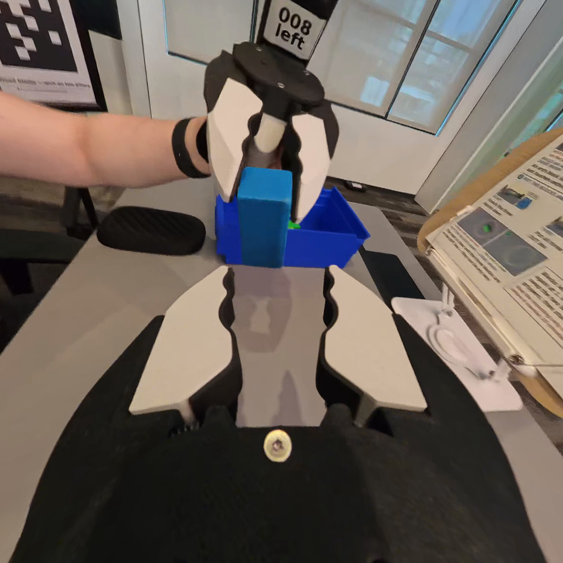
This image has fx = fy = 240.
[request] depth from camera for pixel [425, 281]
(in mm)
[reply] 595mm
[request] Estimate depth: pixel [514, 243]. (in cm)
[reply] 32.0cm
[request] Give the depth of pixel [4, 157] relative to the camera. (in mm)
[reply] 284mm
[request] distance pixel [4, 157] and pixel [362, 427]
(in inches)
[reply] 18.1in
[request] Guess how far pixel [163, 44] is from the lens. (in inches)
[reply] 79.2in
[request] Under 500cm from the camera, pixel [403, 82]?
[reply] yes
